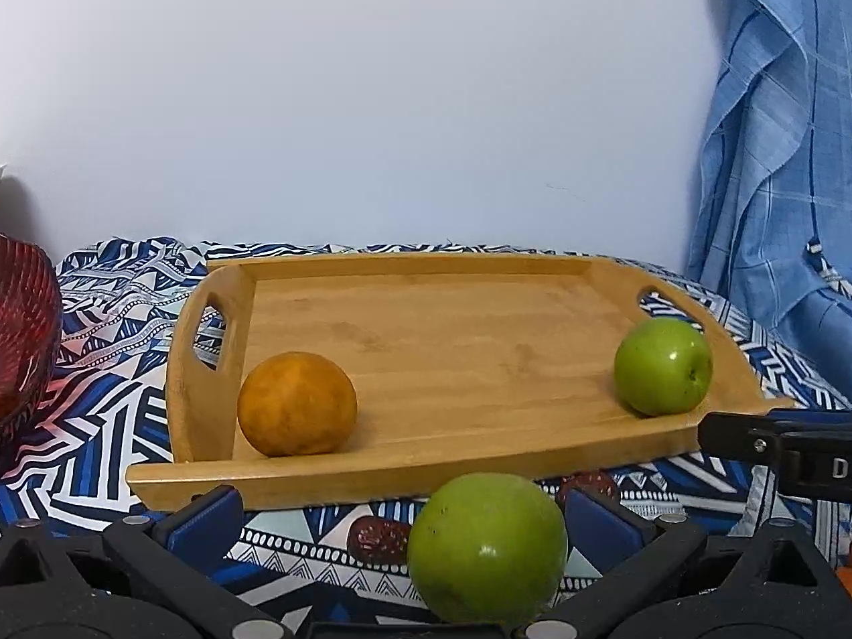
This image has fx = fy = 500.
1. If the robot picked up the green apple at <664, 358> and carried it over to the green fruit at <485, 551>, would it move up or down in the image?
Down.
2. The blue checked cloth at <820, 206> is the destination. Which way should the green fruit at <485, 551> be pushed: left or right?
Right.
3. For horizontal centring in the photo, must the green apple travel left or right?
Left.
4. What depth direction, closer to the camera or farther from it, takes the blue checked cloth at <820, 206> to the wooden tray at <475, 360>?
Closer.
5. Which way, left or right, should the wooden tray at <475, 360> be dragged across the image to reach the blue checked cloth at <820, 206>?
Right.
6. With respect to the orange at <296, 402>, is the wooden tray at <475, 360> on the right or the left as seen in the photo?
Right.
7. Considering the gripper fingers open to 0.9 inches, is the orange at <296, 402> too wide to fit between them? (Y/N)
Y.
